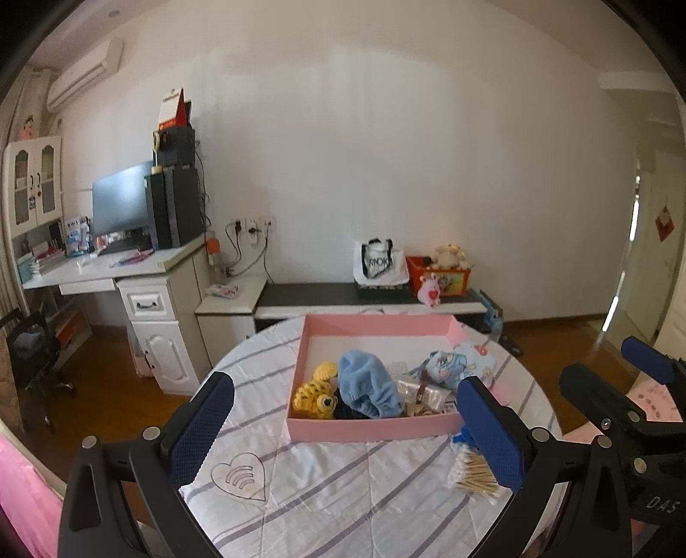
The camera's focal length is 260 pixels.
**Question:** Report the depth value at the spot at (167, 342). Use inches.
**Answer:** 40.0

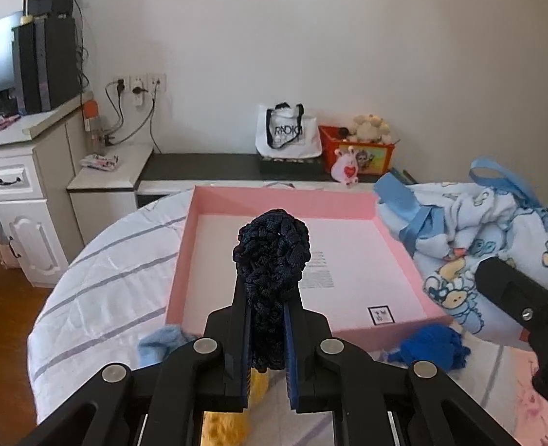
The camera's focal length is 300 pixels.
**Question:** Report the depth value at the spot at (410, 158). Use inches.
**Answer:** 64.1

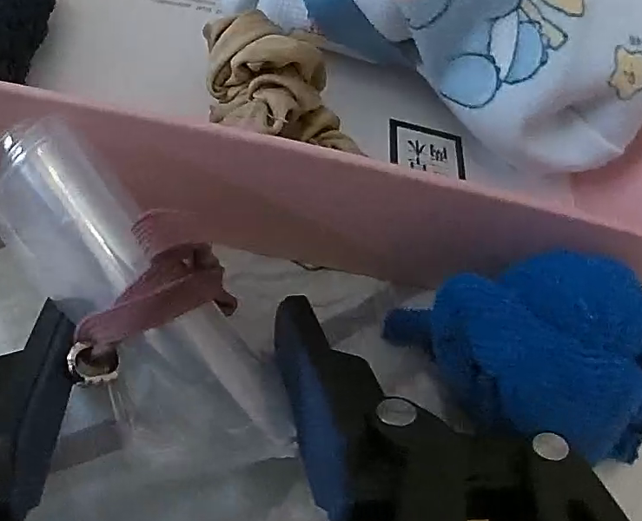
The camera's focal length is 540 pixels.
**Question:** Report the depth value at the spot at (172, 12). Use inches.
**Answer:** 6.6

